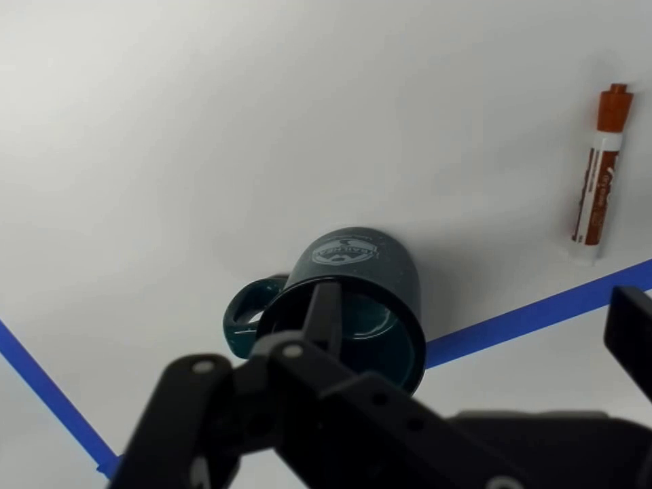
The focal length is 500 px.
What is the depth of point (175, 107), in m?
0.340
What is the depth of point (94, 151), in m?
0.356
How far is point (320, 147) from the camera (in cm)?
34.5
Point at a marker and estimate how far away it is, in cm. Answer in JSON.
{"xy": [617, 99], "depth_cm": 31.1}
